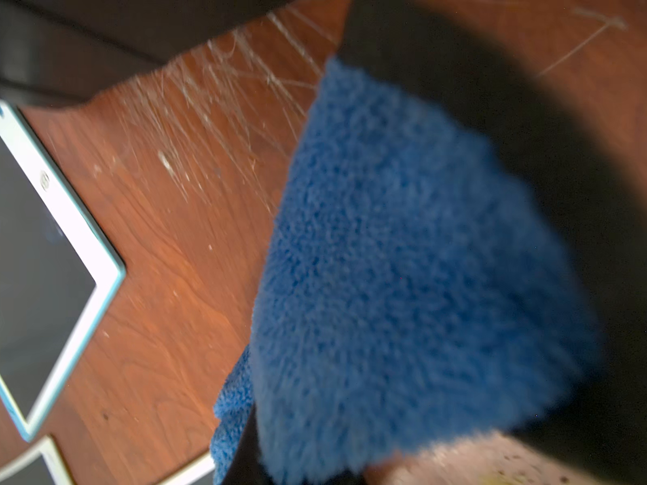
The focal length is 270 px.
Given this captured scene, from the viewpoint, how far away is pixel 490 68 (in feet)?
0.307

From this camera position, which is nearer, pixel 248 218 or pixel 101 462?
pixel 248 218

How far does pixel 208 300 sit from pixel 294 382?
0.350 ft

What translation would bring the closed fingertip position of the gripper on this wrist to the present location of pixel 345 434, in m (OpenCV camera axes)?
(0.011, -0.010, -0.033)

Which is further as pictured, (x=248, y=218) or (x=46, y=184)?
(x=46, y=184)

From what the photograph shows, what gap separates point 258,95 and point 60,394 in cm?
31.7

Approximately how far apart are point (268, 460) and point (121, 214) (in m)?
0.177

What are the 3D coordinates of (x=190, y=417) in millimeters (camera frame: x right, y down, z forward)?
(-92, 112, 179)

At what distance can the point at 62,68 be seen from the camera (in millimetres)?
121

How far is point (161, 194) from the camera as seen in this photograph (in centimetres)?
15.6

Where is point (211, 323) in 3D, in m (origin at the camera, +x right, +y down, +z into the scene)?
(-0.068, 0.045, 0.159)

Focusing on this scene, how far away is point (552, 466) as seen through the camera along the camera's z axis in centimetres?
10.9

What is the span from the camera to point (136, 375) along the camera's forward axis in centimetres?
19.4

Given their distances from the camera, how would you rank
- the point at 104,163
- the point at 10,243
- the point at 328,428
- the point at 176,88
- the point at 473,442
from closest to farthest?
the point at 328,428 < the point at 473,442 < the point at 176,88 < the point at 104,163 < the point at 10,243

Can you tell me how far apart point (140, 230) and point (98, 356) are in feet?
0.393

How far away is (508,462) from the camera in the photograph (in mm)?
114

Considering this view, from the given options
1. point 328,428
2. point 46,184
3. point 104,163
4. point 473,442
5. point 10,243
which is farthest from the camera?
point 10,243

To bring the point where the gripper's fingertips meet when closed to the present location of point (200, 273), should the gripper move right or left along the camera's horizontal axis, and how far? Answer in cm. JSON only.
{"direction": "left", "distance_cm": 6.6}

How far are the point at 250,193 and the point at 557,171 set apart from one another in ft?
0.392

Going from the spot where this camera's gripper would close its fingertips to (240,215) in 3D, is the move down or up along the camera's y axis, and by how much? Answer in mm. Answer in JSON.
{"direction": "up", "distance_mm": 64}

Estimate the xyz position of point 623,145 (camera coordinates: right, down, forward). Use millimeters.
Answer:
(90, -27, 89)

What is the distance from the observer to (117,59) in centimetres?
12.5

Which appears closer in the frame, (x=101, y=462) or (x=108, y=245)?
(x=108, y=245)

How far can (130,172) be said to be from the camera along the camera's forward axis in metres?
0.161

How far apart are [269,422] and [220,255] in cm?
9.8

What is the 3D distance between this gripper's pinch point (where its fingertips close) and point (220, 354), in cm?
8.7

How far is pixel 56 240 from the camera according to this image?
0.198 m
